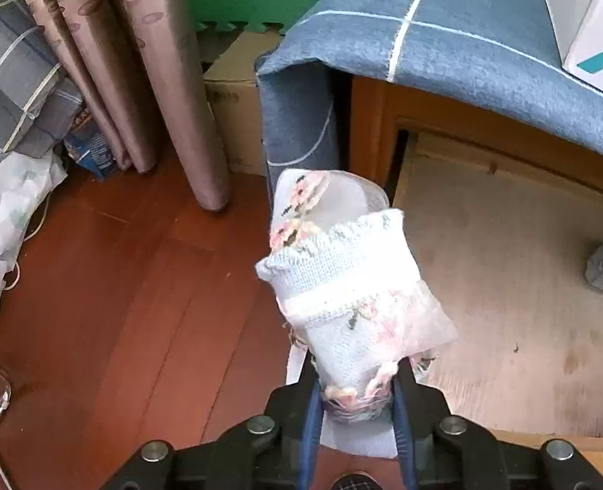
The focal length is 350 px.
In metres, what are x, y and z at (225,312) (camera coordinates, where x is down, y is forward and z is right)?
(0.112, 0.575, -0.130)

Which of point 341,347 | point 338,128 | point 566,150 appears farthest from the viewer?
point 338,128

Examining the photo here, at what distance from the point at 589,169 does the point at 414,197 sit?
179 mm

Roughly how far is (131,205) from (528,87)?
2.495ft

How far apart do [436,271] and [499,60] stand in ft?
0.711

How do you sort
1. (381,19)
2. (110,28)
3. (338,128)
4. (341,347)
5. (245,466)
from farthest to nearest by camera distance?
1. (110,28)
2. (338,128)
3. (381,19)
4. (341,347)
5. (245,466)

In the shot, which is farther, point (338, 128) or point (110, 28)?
point (110, 28)

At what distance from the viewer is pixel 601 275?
0.257m

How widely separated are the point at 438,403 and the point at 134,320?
61.8cm

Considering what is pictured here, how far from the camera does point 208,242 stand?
2.102ft

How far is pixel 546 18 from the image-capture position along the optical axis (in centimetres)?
13.5

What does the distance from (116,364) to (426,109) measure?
24.39 inches

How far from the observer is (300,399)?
88mm

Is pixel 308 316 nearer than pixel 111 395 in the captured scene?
Yes

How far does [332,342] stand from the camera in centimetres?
9.3

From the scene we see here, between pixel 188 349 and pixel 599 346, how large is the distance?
0.577 metres

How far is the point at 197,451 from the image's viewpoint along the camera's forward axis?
0.239 ft

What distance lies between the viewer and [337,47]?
115mm

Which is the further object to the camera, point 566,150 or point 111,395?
point 111,395

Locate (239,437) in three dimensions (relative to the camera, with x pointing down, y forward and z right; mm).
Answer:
(44, 73, -16)

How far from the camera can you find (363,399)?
0.088m

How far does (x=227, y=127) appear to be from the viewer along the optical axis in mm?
592

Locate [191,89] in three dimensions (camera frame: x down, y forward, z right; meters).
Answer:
(-0.209, 0.427, -0.154)
